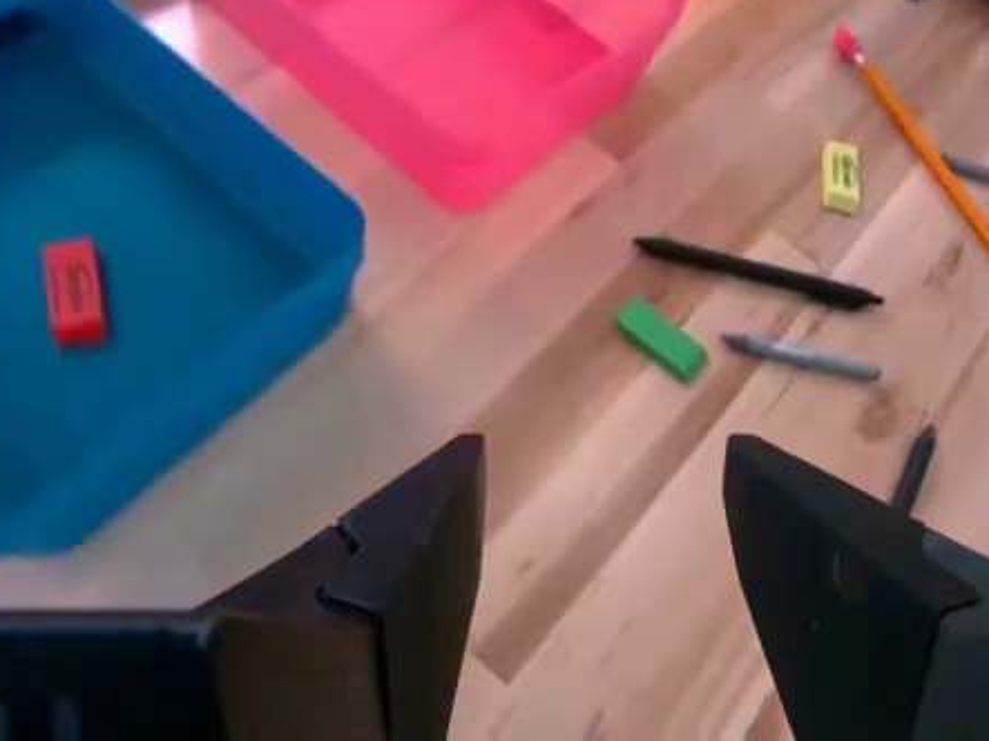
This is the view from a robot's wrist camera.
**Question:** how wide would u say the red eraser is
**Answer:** Roughly 2.4 cm

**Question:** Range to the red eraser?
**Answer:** Roughly 31.8 cm

